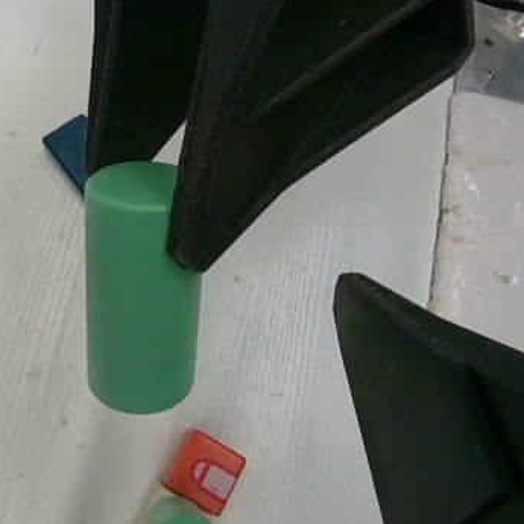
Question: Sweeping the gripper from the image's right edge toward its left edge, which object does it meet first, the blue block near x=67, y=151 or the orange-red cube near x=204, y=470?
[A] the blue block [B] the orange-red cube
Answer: B

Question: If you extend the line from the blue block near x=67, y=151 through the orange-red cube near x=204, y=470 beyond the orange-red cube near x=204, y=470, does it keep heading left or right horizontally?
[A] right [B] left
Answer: A

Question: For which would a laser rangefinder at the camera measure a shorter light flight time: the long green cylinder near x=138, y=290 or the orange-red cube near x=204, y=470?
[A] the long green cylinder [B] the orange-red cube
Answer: A

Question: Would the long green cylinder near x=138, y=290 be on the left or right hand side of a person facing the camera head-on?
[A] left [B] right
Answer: B

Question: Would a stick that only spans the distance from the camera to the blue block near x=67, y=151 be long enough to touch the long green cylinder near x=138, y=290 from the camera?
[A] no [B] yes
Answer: B

